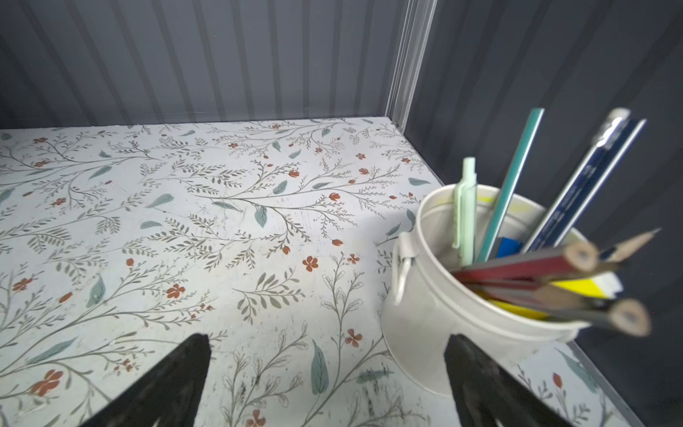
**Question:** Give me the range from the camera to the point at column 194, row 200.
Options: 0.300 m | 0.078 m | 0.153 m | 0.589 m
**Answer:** 0.300 m

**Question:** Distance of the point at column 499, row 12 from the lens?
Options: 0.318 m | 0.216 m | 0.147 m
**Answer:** 0.318 m

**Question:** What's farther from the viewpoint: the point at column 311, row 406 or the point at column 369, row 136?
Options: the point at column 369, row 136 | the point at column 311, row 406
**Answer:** the point at column 369, row 136

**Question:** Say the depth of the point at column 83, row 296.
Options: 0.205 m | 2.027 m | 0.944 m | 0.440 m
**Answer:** 0.205 m

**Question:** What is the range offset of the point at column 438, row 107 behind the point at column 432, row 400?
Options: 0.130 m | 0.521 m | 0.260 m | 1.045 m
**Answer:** 0.260 m

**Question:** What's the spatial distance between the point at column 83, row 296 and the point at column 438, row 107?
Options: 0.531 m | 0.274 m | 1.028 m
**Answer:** 0.531 m

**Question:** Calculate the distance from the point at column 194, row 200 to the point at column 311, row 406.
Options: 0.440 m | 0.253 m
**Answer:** 0.253 m

